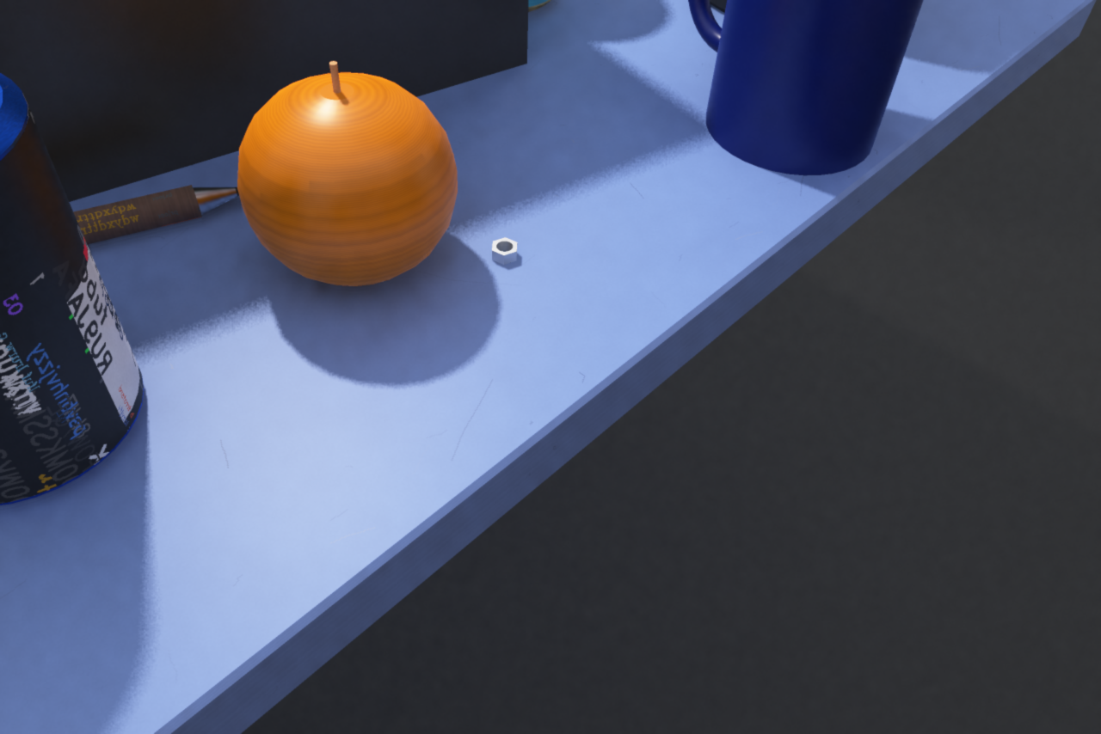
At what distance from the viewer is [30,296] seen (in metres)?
0.23

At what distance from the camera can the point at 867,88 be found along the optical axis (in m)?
0.38

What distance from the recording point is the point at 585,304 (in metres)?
0.34

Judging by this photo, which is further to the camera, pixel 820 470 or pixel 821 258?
pixel 821 258

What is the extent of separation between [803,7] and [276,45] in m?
0.22

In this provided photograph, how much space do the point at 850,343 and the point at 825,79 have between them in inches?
36.71

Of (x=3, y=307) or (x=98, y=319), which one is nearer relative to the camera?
(x=3, y=307)

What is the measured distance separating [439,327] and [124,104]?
0.527 feet

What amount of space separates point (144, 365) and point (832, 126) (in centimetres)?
29.1

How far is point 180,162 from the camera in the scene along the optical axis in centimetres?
38.9

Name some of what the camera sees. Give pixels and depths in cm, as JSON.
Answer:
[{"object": "nut", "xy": [504, 247], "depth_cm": 36.0}]

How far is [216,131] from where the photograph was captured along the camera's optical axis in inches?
15.34

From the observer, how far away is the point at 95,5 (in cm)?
33.1

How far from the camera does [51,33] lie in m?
0.33

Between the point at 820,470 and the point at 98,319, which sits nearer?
the point at 98,319

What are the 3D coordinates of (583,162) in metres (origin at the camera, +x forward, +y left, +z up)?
(0.406, -0.015, 0.092)

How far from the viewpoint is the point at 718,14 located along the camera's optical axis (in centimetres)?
51.4

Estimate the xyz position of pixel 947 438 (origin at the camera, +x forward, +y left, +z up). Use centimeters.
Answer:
(113.8, -50.0, -9.0)
